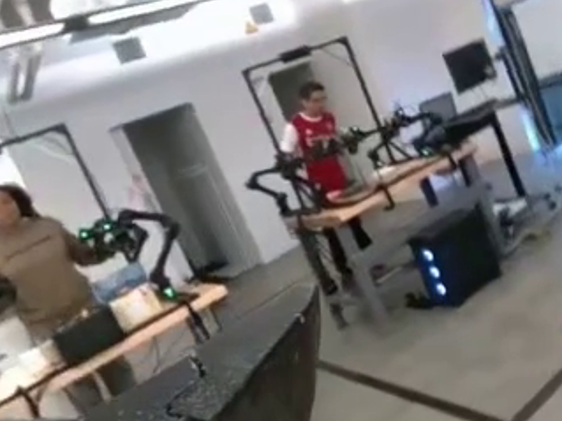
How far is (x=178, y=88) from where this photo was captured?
544.0 cm

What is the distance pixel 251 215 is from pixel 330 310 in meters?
1.710

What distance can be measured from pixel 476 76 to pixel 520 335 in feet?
8.081

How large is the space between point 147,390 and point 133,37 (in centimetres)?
563.0

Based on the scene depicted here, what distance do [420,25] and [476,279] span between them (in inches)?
117.65

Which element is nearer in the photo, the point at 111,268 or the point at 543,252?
the point at 111,268

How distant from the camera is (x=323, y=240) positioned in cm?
402.4

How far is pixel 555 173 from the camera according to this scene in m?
5.408

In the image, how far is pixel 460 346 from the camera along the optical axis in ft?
10.224

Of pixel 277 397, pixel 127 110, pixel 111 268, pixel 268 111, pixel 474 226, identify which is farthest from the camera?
pixel 127 110

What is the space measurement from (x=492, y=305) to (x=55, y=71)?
4.030 m

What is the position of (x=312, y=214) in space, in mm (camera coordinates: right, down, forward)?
(214, 22, 3686)

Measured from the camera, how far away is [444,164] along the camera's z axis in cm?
384.3

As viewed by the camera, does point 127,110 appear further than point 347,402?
Yes

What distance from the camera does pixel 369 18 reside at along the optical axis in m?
5.555

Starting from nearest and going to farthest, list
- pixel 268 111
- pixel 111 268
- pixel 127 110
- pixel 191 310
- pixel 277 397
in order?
pixel 277 397 → pixel 191 310 → pixel 111 268 → pixel 268 111 → pixel 127 110

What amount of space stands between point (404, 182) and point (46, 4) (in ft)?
9.636

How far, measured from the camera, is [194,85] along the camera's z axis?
547.0cm

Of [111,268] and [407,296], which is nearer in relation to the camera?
[111,268]

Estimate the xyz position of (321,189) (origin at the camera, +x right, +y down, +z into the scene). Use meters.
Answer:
(0.276, -0.139, 3.765)

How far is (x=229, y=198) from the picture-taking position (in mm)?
5743

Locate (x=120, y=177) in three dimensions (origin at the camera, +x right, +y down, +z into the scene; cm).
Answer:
(-136.6, -29.4, 535.4)

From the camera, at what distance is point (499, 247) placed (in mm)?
3944
